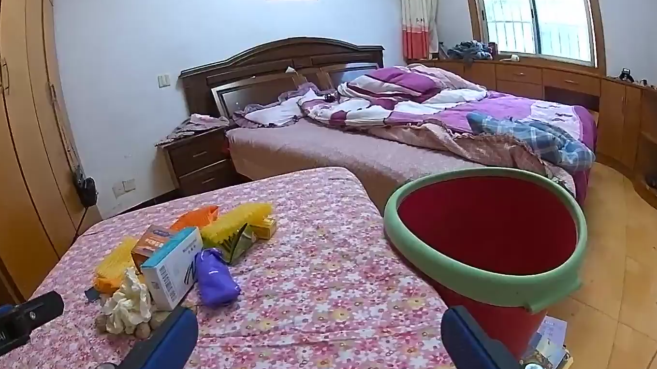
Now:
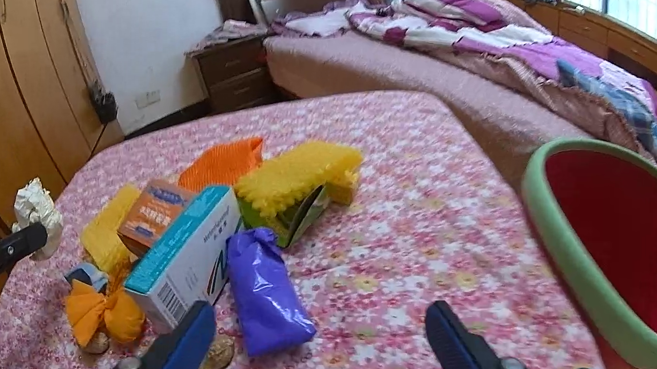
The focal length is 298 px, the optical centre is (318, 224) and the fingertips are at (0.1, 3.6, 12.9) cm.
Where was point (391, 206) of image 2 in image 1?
[294, 237]
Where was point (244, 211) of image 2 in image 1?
[205, 241]
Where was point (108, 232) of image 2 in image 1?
[117, 264]
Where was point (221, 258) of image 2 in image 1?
[192, 266]
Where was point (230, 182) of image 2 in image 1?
[197, 225]
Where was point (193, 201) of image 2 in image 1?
[176, 234]
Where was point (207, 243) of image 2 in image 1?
[184, 253]
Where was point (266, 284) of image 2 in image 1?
[216, 271]
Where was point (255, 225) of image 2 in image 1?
[211, 247]
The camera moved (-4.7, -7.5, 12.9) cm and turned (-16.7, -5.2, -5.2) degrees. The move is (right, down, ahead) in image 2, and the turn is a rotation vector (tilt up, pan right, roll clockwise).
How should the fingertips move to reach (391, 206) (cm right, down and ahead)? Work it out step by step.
Match in image 1: (294, 237)
Lens distortion: small
Without the rotation = (294, 237) rotated by (16.7, 5.2, 5.2) degrees = (324, 148)
Parallax in x = 324 - 391 = -67 px
Pixels from centre = 324 - 318 = 6 px
Depth = (focal length · move right - pixels from centre · move ahead) / parallax = (298 · (-4.7) - 6 · 12.9) / (-67) = (-1400.6 - 77.4) / (-67) = -1478 / (-67) = 22.1 cm
Right of the camera ≈ 5.6 cm
Down from the camera ≈ -1.3 cm
Offset = (right, down, depth) - fingertips = (5.6, -1.3, 22.1) - (0.1, 3.6, 12.9) = (5.5, -4.9, 9.2) cm
Between the fingers? no
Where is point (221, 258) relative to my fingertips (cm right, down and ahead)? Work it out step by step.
Match in image 1: (192, 266)
Lens distortion: small
Without the rotation = (192, 266) rotated by (16.7, 5.2, 5.2) degrees = (223, 168)
Parallax in y = 168 - 258 = -90 px
Pixels from centre = 168 - 224 = -56 px
Depth = (focal length · move down - pixels from centre · move ahead) / parallax = (298 · (-7.5) - (-56) · 12.9) / (-90) = (-2235 - (-722.4)) / (-90) = -1512.6 / (-90) = 16.8 cm
Right of the camera ≈ -5.7 cm
Down from the camera ≈ 2.0 cm
Offset = (right, down, depth) - fingertips = (-5.7, 2.0, 16.8) - (0.1, 3.6, 12.9) = (-5.8, -1.6, 3.9) cm
Between the fingers? no
